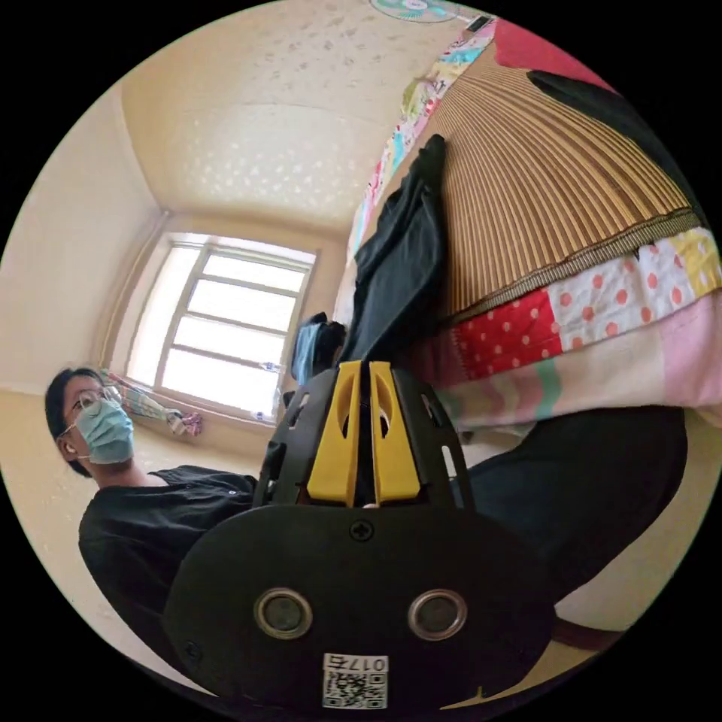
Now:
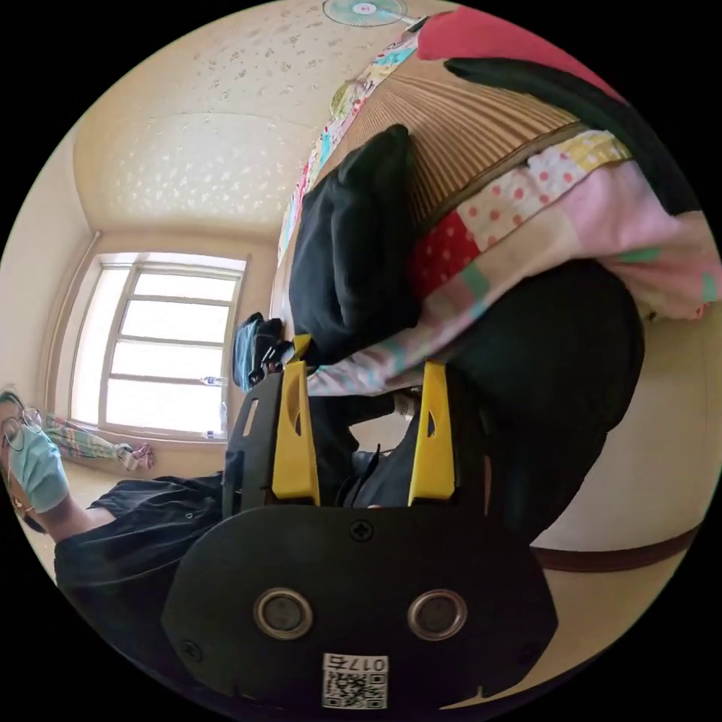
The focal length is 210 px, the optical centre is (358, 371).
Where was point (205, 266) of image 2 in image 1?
[275, 256]
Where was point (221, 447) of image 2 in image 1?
[268, 431]
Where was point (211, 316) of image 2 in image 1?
[277, 304]
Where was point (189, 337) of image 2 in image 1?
[253, 322]
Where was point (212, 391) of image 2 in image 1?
[269, 376]
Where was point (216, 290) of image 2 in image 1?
[285, 280]
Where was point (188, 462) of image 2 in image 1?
[234, 438]
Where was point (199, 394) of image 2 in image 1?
[256, 377]
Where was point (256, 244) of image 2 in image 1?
[326, 238]
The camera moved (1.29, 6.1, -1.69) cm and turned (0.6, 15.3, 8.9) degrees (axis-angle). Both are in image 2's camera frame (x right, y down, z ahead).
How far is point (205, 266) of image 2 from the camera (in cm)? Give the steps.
Same point in image 1: (275, 256)
Lens distortion: too large to triangulate
Depth ≈ 195.9 cm
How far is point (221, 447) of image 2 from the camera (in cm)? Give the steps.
Same point in image 1: (268, 431)
Lens distortion: too large to triangulate
Depth ≈ 175.2 cm
